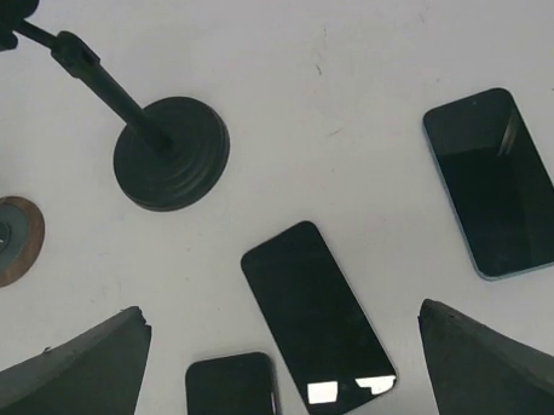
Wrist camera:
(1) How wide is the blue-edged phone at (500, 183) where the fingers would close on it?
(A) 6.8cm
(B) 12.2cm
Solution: (A)
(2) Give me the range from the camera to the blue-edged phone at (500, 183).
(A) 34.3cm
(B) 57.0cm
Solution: (A)
